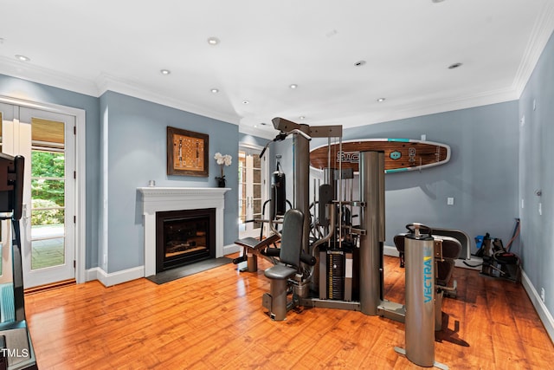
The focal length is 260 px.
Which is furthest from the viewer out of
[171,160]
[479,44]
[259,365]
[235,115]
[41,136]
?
[235,115]

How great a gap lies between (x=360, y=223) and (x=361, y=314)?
0.97 metres

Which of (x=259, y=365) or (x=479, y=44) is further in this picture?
(x=479, y=44)

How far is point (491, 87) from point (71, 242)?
659 centimetres

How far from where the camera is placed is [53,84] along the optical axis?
3.40m

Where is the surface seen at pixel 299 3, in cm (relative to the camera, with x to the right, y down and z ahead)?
(18, -150, 212)

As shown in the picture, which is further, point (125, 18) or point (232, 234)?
point (232, 234)

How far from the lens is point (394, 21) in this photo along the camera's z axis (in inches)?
92.7

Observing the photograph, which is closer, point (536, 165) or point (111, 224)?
point (536, 165)

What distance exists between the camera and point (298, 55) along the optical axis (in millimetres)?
2963

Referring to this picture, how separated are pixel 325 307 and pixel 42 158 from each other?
13.4 ft

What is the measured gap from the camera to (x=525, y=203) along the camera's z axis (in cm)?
348

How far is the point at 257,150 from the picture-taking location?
6.64 m

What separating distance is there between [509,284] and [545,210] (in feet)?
5.42

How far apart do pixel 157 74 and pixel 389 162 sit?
420 cm

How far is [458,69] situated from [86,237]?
18.3 feet

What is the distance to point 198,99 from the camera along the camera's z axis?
432 cm

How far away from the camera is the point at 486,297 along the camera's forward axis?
3.18 meters

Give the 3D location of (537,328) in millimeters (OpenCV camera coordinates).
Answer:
(2500, 1381, 2463)

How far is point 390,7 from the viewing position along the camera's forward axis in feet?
7.11

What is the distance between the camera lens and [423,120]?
4758mm

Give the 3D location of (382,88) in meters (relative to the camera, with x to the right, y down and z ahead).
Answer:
(1.62, -1.48, 3.94)

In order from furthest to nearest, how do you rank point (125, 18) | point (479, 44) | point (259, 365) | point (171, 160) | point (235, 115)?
point (235, 115), point (171, 160), point (479, 44), point (125, 18), point (259, 365)
